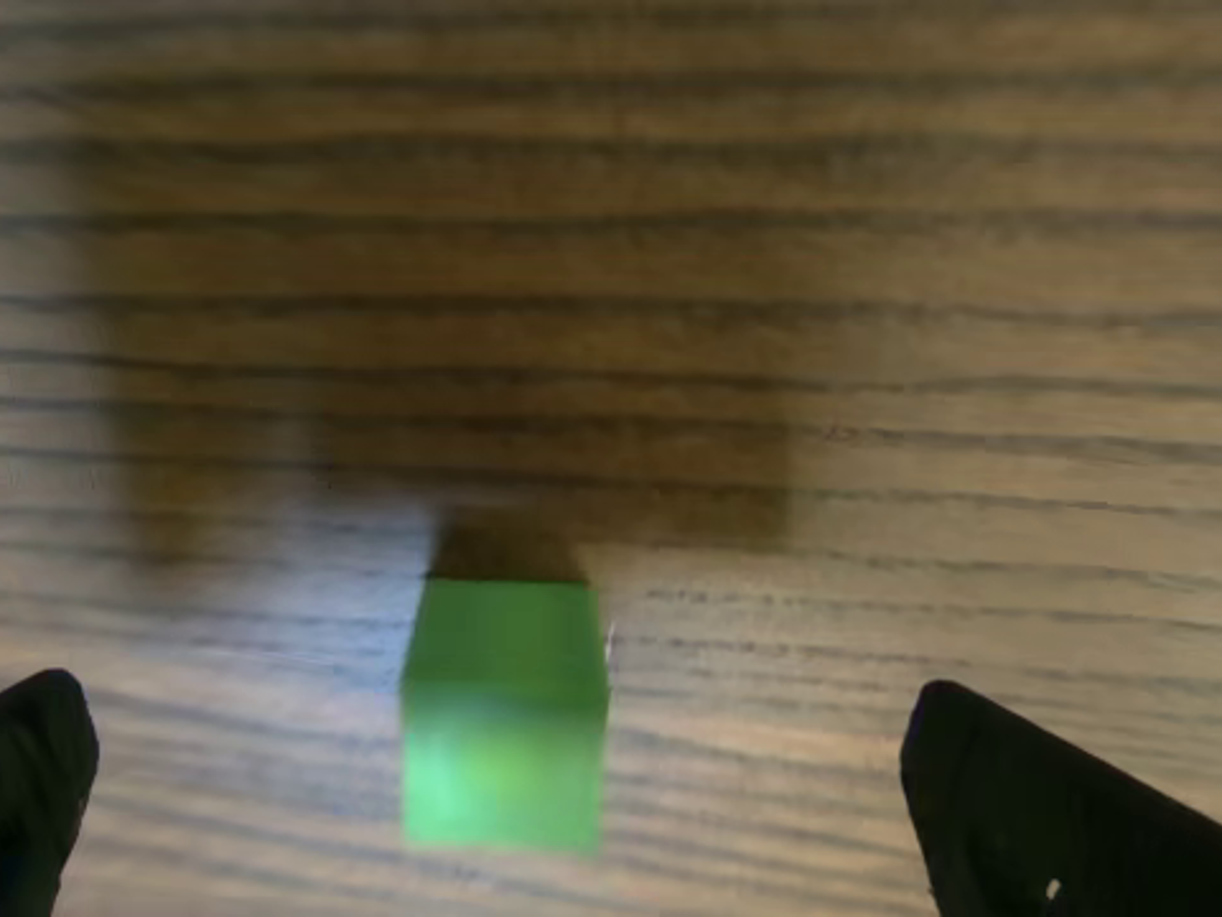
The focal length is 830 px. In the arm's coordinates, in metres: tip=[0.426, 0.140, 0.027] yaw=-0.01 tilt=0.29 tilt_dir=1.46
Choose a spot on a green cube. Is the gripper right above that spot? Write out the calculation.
Green cube: at (502, 709)
Spot straight below the gripper: (511, 569)
Gap right in the image: about -0.001 m
Gap up in the image: about -0.011 m
Image right, in the arm's axes = (cos(yaw), sin(yaw)) = (cos(-0.01), sin(-0.01)) = (1.000, -0.010)
Image up, in the arm's axes = (-sin(yaw), cos(yaw)) = (0.010, 1.000)
Move = gap right * image right + gap up * image up = -0.001 * (1.000, -0.010) + (-0.011) * (0.010, 1.000) = (-0.001, -0.011) m
New position = tip + move = (0.426, 0.140) + (-0.001, -0.011) = (0.425, 0.129) m
Length of the move = sqrt((-0.001)^2 + (-0.011)^2) = 0.011 m
Lined up (within 0.02 m)? 0.011 < 0.02, so yes
